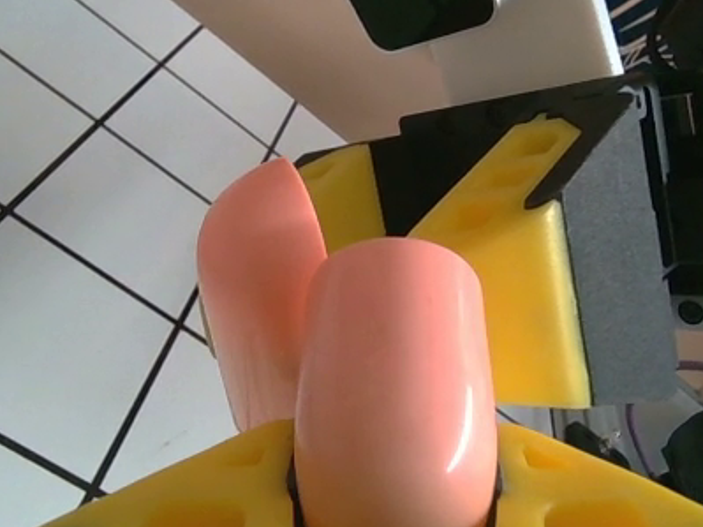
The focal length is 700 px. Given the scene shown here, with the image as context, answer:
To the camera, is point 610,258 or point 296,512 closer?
point 296,512

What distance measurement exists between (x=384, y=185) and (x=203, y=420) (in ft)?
0.681

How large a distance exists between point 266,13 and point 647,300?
56.0 centimetres

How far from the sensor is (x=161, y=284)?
0.377 m

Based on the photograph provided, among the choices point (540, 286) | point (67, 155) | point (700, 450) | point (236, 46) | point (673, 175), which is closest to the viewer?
point (540, 286)

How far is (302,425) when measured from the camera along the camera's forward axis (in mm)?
70

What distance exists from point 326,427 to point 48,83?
406 mm

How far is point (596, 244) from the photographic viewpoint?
4.57 inches

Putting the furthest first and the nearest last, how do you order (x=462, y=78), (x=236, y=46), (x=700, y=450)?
(x=236, y=46) > (x=700, y=450) > (x=462, y=78)

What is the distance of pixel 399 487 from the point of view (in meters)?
0.063

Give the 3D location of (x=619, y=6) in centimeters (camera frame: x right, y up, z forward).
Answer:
(23.3, 22.3, 57.7)

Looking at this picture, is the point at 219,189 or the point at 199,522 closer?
the point at 199,522

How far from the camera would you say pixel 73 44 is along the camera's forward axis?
447 millimetres

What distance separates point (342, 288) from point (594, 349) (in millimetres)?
59

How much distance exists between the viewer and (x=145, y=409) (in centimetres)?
32.8

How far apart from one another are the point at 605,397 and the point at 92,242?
305 mm

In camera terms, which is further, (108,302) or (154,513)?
(108,302)

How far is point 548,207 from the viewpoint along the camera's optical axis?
10.8 centimetres

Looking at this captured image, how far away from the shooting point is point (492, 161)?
0.434 feet

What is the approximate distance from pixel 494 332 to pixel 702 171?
2.88 inches

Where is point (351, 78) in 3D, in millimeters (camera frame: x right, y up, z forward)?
(0, 174, 645)

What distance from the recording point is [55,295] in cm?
33.2

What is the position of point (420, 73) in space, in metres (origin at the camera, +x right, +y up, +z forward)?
(0.064, 0.177, 0.634)
